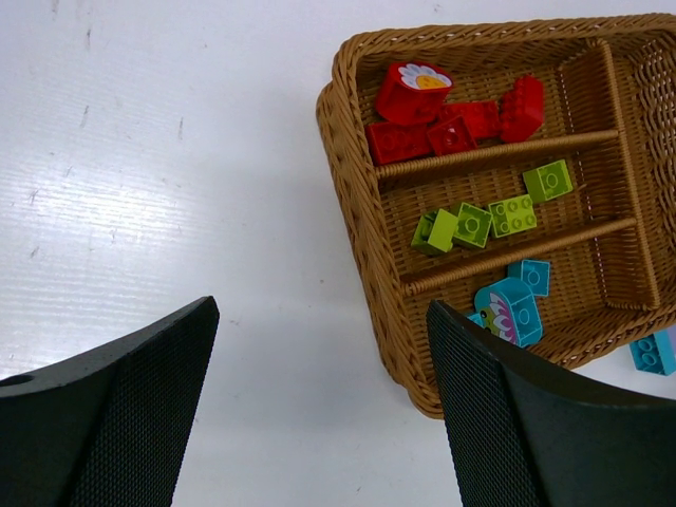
Prompt: Can you tell me which way the gripper should slide sideways to line up with the wicker tray located at x=606, y=69?
Response: right

Prompt: Which side of the image would the red lego located at x=414, y=90 move toward on its way to the green brick located at x=547, y=182, the left or the right?
Response: right

Prompt: Looking at the frame, which way is the red lego located at x=414, y=90 from the green brick located at x=547, y=182, up or down?
Response: up

Prompt: With respect to the wicker tray located at x=606, y=69, does the green brick located at x=547, y=182 appear down or up in the frame?
Response: down

